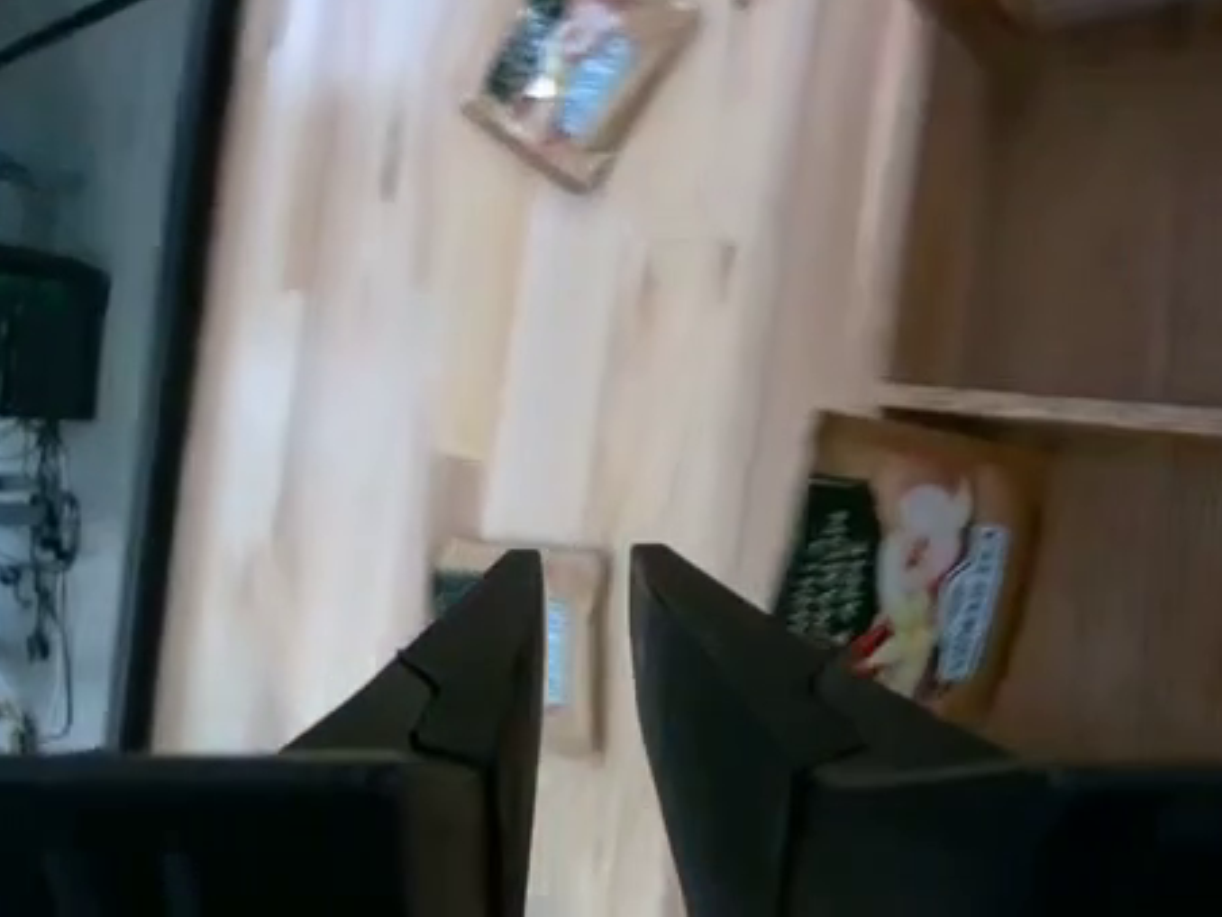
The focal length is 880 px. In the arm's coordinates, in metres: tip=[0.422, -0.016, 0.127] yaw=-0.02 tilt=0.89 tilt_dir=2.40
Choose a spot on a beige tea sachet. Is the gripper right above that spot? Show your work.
Beige tea sachet: pixel (901, 572)
Spot straight below the gripper: (814, 594)
Offset right in the image ≈ 0.010 m
Offset up in the image ≈ 0.004 m
Image right, in the arm's axes = (cos(yaw), sin(yaw)) = (cos(-0.02), sin(-0.02)) = (1.000, -0.020)
Image up, in the arm's axes = (-sin(yaw), cos(yaw)) = (0.020, 1.000)
Move = offset right · image right + offset up · image up = 0.010 · (1.000, -0.020) + 0.004 · (0.020, 1.000) = (0.010, 0.004) m
Target = tip + move = (0.422, -0.016) + (0.010, 0.004) = (0.432, -0.012) m
Distance to move = √(0.010² + 0.004²) = 0.011 m
Lined up (within 0.02 m)? 0.011 < 0.02, so yes
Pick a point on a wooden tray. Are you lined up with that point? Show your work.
Wooden tray: pixel (1155, 296)
Spot straight below the gripper: (814, 594)
Offset right in the image ≈ 0.050 m
Offset up in the image ≈ 0.058 m
Image right, in the arm's axes = (cos(yaw), sin(yaw)) = (cos(-0.02), sin(-0.02)) = (1.000, -0.020)
Image up, in the arm's axes = (-sin(yaw), cos(yaw)) = (0.020, 1.000)
Move = offset right · image right + offset up · image up = 0.050 · (1.000, -0.020) + 0.058 · (0.020, 1.000) = (0.051, 0.057) m
Target = tip + move = (0.422, -0.016) + (0.051, 0.057) = (0.473, 0.041) m
Distance to move = √(0.051² + 0.057²) = 0.076 m
Lined up (within 0.02 m)? 0.076 ≥ 0.02, so no
